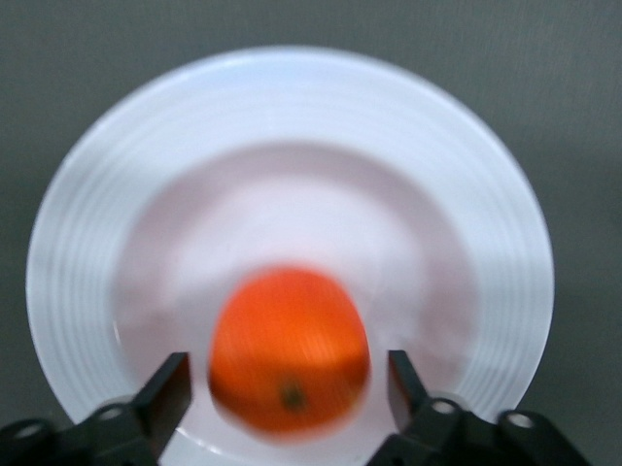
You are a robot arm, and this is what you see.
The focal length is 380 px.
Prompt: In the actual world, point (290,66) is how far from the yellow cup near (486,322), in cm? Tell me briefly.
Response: I can't see the yellow cup here.

